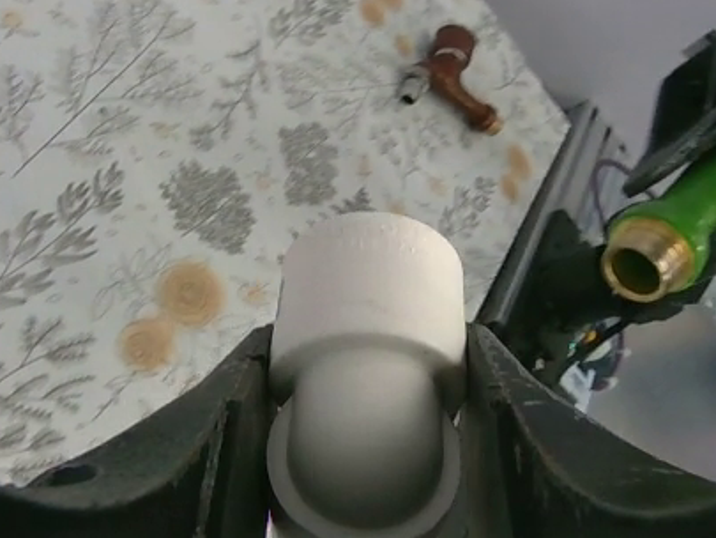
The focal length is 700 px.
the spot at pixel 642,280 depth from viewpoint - 19.4 centimetres
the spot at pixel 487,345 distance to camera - 12.4 centimetres
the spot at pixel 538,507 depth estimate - 6.8 centimetres
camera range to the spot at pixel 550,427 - 8.9 centimetres
